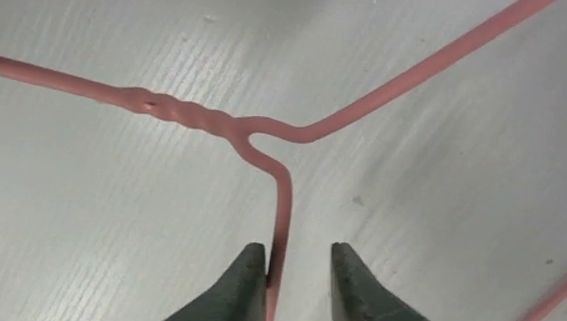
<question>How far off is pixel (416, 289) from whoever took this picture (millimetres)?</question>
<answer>approximately 197 mm</answer>
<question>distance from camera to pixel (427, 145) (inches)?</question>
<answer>approximately 7 in</answer>
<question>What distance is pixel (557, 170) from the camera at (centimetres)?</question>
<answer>approximately 17 cm</answer>
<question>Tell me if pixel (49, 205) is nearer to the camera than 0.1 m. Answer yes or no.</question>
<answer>no</answer>
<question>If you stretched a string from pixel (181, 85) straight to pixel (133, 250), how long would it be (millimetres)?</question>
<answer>approximately 73 mm</answer>
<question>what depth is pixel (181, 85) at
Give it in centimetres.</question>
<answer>approximately 20 cm</answer>
